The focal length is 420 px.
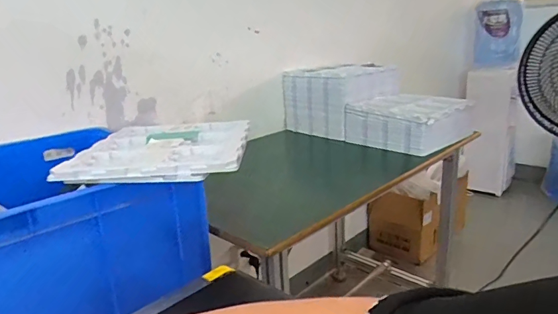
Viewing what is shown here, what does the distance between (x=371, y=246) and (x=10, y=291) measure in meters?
1.758

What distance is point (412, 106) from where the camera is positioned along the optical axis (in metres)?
1.268

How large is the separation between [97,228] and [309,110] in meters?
0.965

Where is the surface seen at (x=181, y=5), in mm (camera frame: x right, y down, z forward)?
(-363, -566, 1576)

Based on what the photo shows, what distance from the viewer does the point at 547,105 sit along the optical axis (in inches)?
39.47

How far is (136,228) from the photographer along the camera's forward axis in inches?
26.71

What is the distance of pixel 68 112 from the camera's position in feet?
3.354

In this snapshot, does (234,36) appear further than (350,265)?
No

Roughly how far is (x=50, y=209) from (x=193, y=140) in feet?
0.926

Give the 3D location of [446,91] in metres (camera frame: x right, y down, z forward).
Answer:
(0.989, -0.386, 2.493)

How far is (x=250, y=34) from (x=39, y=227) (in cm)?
106.4

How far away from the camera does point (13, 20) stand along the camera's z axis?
36.19 inches

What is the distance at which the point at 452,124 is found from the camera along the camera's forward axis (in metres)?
1.214

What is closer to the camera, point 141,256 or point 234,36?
point 141,256

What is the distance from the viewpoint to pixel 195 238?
2.480 ft

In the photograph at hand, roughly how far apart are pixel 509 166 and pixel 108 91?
2.295 metres

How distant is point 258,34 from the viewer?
4.746 ft

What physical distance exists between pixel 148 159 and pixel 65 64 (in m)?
0.471

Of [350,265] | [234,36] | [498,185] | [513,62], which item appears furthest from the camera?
[498,185]

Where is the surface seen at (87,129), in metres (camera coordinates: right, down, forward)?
(-0.469, -0.067, 1.034)

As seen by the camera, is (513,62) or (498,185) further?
(498,185)

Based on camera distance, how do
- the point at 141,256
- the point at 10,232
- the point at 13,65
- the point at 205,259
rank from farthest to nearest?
the point at 13,65 → the point at 205,259 → the point at 141,256 → the point at 10,232

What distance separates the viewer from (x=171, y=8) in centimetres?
160.9
